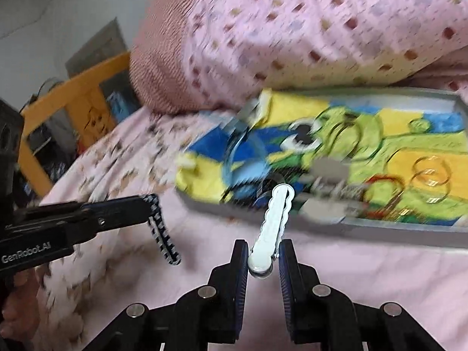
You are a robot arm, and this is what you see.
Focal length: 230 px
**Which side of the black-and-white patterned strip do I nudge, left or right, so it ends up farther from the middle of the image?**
right

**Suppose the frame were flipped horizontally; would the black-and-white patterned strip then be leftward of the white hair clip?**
no

